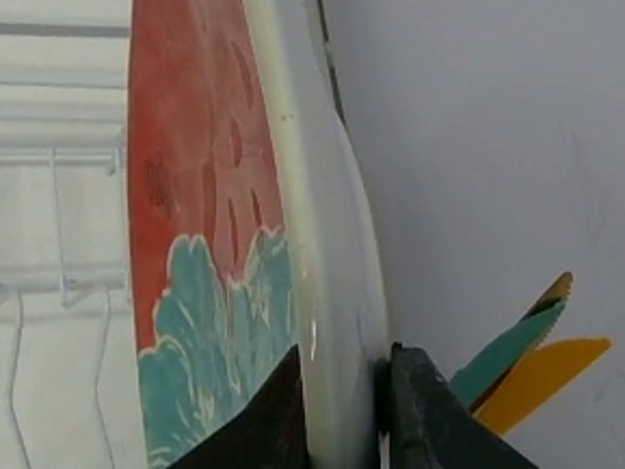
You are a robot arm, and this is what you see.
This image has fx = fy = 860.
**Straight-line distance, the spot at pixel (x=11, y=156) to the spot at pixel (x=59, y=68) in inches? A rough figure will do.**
2 inches

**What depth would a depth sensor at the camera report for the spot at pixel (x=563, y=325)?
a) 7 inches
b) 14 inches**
b

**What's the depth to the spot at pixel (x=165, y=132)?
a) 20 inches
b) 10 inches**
b

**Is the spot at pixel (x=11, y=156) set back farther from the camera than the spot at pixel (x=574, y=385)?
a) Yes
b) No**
a

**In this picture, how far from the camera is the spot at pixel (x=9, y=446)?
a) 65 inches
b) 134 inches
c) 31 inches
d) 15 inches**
d

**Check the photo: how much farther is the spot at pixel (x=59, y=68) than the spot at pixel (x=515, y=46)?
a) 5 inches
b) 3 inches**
b

